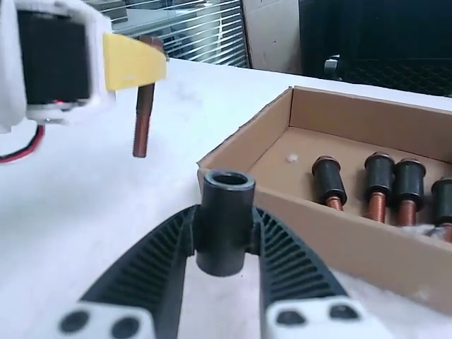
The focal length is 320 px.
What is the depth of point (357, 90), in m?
0.384
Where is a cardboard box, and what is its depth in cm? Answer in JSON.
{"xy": [309, 123], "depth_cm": 30.2}
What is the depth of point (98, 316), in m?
0.074
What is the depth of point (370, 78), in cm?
66.7
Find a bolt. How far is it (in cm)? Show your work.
Location: (325, 167)
Edge pixels: (316, 186), (341, 181)
Size in the image = √((341 - 316)² + (186 - 181)²) = 25 px
Physical size ≈ 1.7 cm
Depth = focal length × physical size / size in the image = 320 × 1.7 / 25 = 21.8 cm
